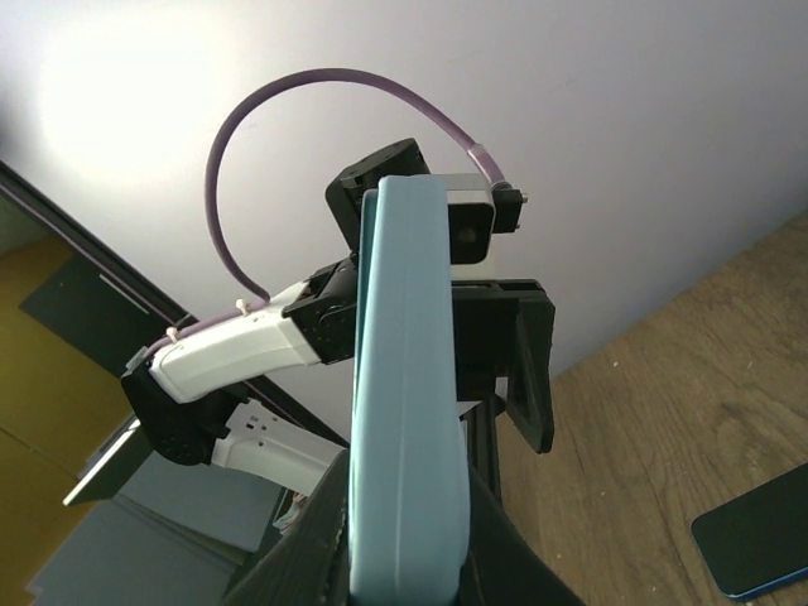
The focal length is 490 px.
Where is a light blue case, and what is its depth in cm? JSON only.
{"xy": [408, 482], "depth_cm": 5.5}
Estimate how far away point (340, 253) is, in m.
0.744
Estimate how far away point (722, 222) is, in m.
0.667
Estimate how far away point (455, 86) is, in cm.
62.4
